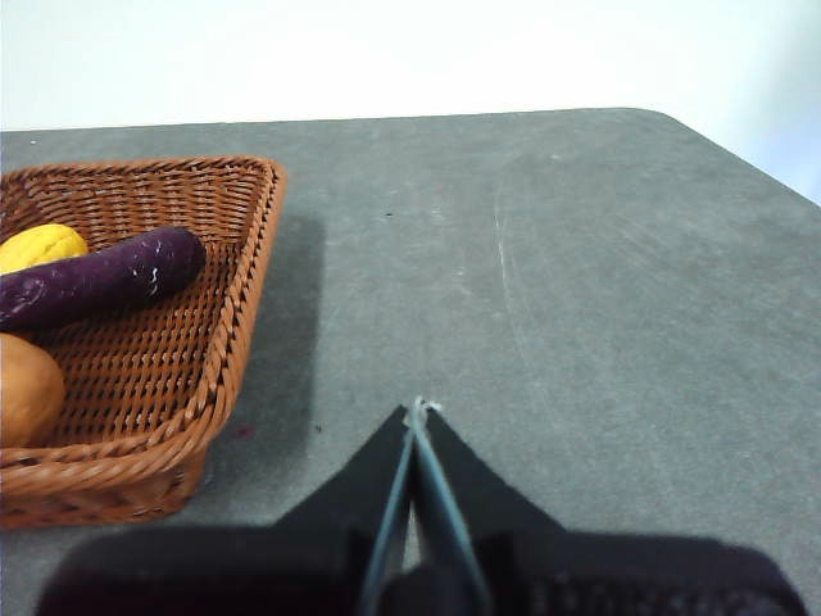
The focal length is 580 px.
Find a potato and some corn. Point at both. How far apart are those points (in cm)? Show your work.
Potato: pixel (27, 388), depth ≈ 23.2 cm
Corn: pixel (42, 245), depth ≈ 33.0 cm
Difference across the image ≈ 8.8 cm
Depth difference = 33.0 - 23.2 = 9.8 cm
Straight-line distance = √(difference across the image² + depth difference²) = √(8.8² + 9.8²) = 13.2 cm
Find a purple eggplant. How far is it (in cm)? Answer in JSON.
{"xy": [96, 279], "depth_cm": 29.5}
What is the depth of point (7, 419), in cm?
22.5
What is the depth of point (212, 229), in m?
0.422
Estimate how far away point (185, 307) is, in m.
0.355
